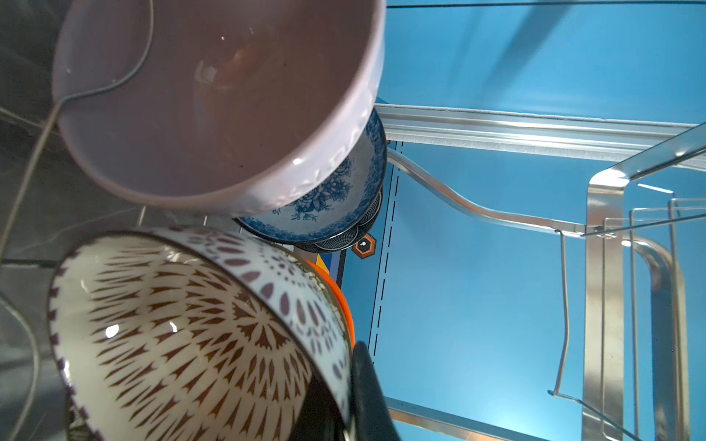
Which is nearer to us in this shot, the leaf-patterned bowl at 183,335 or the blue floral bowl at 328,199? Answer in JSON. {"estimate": "leaf-patterned bowl"}
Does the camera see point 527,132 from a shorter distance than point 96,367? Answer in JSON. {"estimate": false}
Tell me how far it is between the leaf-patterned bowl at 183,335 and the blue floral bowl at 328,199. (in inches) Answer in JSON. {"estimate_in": 4.8}
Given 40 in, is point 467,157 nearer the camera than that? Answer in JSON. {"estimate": true}
